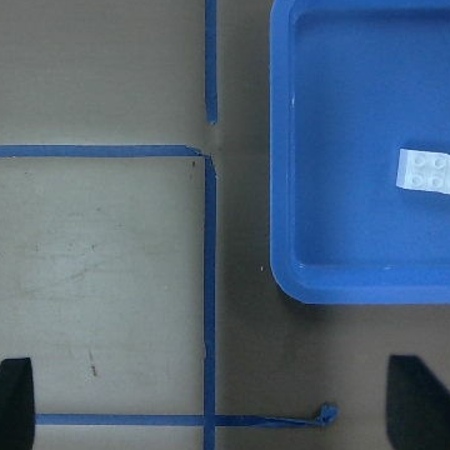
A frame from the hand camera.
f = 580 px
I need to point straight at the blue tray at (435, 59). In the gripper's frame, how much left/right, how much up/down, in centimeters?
Move 20.9cm right and 10.0cm up.
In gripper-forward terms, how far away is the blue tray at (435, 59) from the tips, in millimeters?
About 340mm along the axis.
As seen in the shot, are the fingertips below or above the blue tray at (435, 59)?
In the shot, the fingertips are below the blue tray at (435, 59).
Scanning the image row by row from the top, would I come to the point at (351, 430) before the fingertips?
No.
